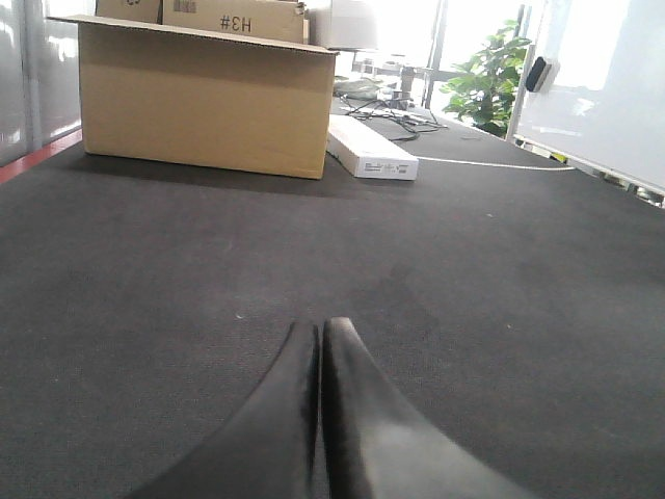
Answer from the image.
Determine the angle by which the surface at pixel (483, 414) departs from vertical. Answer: Roughly 90°.
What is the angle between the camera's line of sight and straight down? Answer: Roughly 68°.
